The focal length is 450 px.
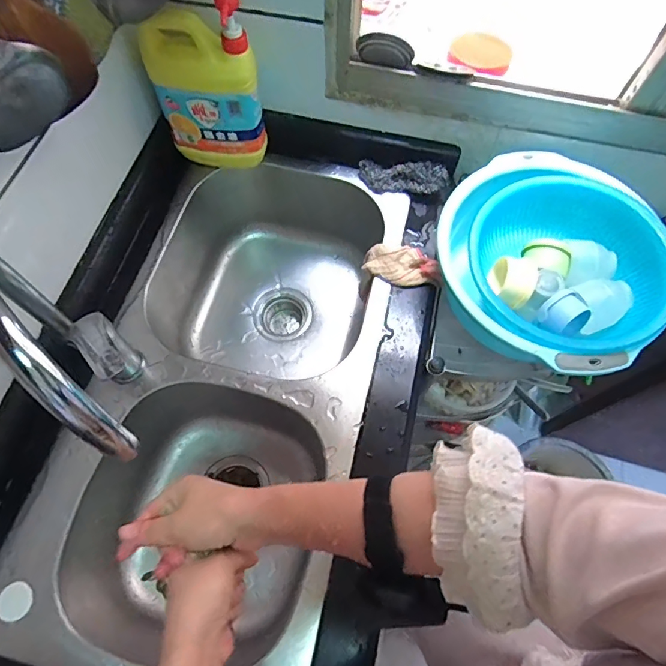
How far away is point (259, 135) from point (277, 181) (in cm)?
9.1

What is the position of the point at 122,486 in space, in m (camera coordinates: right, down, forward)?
(-0.293, 0.214, 0.631)

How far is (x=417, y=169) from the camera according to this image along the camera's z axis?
0.72 metres

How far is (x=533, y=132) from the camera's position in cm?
64.6

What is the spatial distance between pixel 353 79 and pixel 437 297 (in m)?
0.34

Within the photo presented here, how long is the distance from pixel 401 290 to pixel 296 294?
271 millimetres

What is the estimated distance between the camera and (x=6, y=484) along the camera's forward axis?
0.56 m

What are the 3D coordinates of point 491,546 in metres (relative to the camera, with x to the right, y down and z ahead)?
(0.094, 0.126, 0.268)

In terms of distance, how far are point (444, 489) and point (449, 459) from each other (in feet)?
0.08

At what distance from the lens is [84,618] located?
0.54 metres

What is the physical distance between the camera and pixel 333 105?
0.69 meters

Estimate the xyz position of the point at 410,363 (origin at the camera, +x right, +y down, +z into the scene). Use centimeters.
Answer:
(10.8, 4.3, 63.5)

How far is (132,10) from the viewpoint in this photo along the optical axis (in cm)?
51.4

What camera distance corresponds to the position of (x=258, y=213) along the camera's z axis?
833 mm

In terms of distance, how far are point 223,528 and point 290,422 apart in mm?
345

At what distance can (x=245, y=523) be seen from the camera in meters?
0.36

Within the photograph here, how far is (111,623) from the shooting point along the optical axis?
1.886ft

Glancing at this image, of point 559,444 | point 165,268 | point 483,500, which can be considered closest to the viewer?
point 483,500

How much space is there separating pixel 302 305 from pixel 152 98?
41.2 cm

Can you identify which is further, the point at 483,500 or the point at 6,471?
the point at 6,471

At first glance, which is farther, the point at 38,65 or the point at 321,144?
the point at 321,144

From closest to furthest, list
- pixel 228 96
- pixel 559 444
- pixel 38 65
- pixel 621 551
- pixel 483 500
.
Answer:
pixel 621 551, pixel 483 500, pixel 38 65, pixel 228 96, pixel 559 444

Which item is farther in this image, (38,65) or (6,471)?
(6,471)
